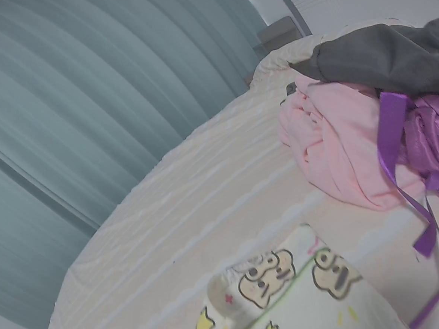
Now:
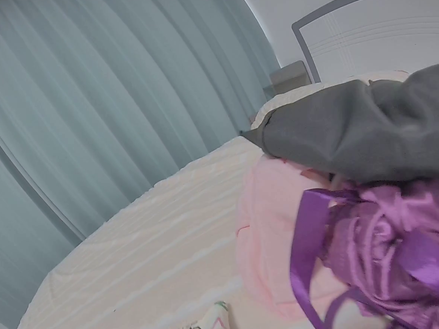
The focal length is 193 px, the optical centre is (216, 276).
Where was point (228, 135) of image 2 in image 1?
[227, 99]
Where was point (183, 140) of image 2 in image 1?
[182, 110]
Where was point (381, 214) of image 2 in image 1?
[435, 113]
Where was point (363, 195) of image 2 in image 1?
[416, 103]
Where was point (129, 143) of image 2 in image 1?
[127, 123]
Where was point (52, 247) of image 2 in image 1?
[66, 241]
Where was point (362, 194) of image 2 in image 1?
[415, 102]
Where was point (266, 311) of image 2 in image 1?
[358, 209]
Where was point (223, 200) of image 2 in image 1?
[260, 143]
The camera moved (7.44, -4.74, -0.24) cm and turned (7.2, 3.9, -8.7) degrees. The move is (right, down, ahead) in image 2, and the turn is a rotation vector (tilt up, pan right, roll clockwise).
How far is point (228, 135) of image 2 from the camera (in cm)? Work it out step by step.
Match in image 1: (227, 99)
Lens distortion: too large to triangulate
Depth by eye ≈ 102.0 cm
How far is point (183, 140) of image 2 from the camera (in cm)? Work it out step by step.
Match in image 1: (182, 110)
Lens distortion: too large to triangulate
Depth by eye ≈ 98.3 cm
